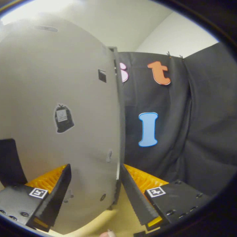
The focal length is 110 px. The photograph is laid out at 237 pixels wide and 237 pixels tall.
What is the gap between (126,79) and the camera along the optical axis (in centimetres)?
85.8

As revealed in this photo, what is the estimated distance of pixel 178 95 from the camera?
0.82 metres

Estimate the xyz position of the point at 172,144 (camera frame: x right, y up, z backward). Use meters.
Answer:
(0.483, -0.249, -0.834)

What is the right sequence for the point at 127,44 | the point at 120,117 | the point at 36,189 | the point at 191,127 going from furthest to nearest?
1. the point at 127,44
2. the point at 191,127
3. the point at 120,117
4. the point at 36,189

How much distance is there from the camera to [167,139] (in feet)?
2.73

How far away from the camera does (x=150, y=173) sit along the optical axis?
0.85 metres

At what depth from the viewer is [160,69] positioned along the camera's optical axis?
832 millimetres

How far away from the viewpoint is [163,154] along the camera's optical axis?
2.761ft

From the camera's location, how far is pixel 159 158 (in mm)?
847

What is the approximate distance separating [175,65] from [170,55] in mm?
145

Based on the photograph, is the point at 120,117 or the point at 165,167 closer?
the point at 120,117

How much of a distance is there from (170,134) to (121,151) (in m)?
0.63

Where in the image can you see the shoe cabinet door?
(42, 109)

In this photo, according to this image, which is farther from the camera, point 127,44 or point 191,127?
point 127,44

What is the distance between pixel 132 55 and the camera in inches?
33.92

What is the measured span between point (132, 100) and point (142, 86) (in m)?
0.16

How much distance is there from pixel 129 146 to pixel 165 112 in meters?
0.44

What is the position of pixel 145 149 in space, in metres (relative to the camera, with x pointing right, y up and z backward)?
(0.235, -0.288, -0.840)
